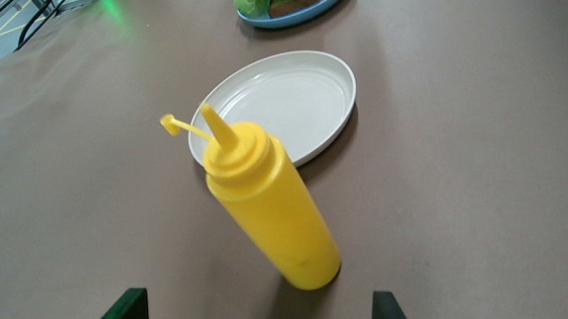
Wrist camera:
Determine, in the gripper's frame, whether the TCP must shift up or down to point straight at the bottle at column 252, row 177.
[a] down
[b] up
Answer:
b
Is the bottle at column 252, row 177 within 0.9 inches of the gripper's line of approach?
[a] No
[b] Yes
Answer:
a
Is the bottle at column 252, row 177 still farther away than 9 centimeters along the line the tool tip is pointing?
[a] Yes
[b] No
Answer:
b
